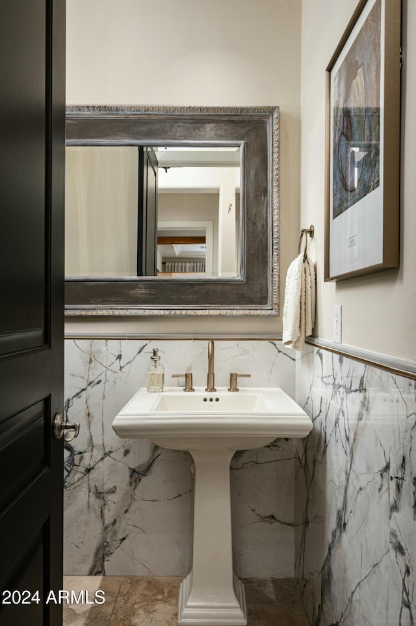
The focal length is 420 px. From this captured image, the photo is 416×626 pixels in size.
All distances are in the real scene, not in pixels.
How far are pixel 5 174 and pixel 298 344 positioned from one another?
122 cm

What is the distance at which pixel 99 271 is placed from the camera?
1.86m

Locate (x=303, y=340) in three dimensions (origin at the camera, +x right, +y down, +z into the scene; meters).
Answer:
(0.37, 0.11, 1.62)

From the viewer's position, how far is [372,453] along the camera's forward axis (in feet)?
3.37

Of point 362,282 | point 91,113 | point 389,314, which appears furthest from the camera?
point 91,113

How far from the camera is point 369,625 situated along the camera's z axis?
1.02m

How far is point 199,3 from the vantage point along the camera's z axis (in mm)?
1854

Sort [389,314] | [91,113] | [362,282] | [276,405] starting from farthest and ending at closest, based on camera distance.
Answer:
[91,113] → [276,405] → [362,282] → [389,314]

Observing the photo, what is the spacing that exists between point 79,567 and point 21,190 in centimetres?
174

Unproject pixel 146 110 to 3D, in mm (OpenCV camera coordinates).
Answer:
(-266, -878, 1830)

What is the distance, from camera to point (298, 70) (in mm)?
1848

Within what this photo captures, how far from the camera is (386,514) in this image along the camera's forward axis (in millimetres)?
936

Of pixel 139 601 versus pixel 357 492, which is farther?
pixel 139 601

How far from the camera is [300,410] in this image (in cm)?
144

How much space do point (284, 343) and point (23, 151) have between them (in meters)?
1.19

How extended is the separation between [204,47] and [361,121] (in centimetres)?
109

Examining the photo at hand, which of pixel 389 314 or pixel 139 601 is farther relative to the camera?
pixel 139 601

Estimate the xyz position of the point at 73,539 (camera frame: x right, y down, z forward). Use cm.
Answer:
(-59, 99, 185)

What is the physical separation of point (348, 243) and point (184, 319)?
88 cm

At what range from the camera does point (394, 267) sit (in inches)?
35.6

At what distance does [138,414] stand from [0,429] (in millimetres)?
736

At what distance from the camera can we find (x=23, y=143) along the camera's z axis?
2.45 ft
